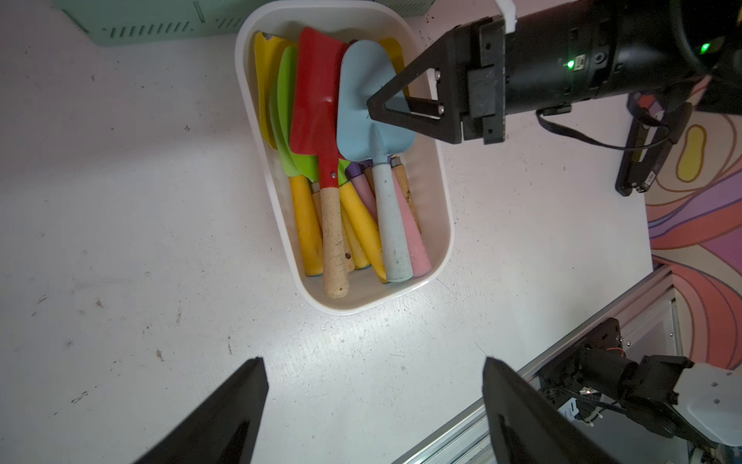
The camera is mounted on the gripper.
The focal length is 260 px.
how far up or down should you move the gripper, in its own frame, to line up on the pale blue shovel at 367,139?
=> Up: 4.8 centimetres
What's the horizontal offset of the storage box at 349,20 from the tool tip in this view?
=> Left: 2.0 centimetres
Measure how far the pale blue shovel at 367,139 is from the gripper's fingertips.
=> 19.6 centimetres
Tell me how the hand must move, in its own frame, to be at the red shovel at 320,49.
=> Left: 4.2 centimetres / up: 11.5 centimetres / forward: 18.9 centimetres
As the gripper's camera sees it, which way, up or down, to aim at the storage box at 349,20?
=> Up
